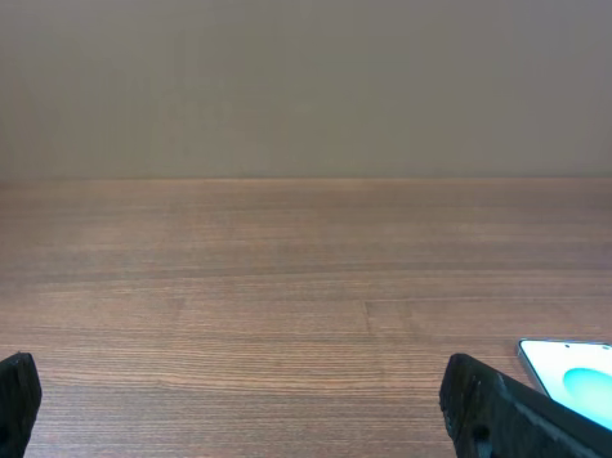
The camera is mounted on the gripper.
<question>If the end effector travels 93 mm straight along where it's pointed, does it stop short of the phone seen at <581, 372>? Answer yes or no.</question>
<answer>yes</answer>
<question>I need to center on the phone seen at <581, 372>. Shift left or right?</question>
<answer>right</answer>
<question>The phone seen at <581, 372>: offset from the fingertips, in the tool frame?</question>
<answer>238 mm right / 149 mm down / 147 mm forward</answer>
